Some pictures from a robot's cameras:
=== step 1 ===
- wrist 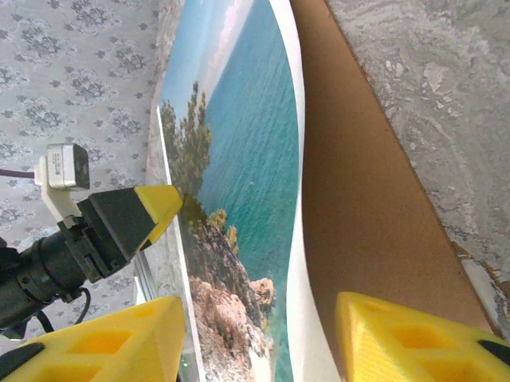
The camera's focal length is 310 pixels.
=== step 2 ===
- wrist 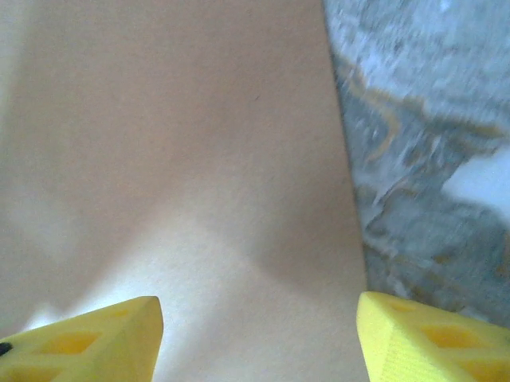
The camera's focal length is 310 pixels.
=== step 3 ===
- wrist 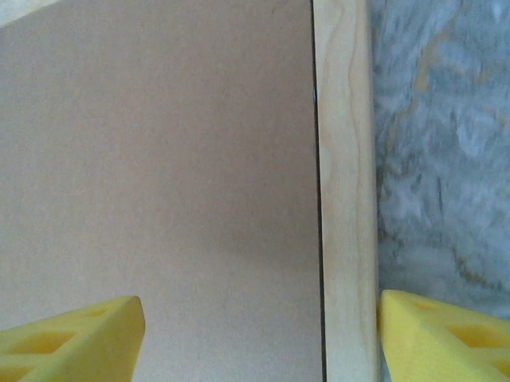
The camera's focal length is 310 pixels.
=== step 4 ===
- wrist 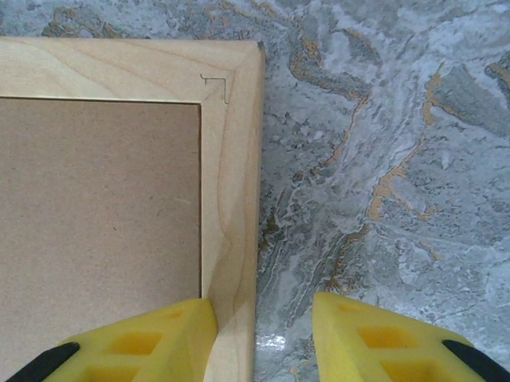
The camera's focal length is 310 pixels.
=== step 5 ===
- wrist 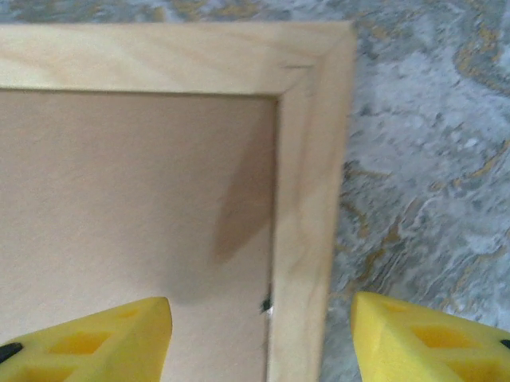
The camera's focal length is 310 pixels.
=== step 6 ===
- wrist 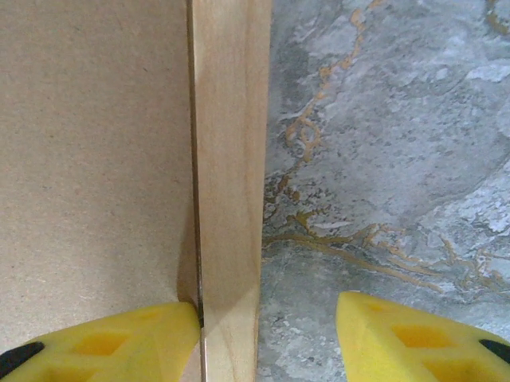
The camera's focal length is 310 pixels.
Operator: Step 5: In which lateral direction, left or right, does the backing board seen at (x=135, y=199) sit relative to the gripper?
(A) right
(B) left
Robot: B
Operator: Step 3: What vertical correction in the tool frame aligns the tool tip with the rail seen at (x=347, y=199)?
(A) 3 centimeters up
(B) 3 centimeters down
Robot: A
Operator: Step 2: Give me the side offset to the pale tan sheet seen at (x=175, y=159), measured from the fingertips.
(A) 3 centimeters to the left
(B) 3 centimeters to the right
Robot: A
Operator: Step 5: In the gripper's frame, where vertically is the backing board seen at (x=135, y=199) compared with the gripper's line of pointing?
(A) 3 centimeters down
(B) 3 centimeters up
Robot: B
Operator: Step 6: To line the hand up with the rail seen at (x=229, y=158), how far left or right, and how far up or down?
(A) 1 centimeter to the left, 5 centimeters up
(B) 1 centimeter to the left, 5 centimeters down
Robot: A
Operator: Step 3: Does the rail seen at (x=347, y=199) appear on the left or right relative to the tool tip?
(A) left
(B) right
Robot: B
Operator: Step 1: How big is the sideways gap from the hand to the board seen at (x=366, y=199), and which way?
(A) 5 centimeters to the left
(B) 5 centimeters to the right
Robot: B
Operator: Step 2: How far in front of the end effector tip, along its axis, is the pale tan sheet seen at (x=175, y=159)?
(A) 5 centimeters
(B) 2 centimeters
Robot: A
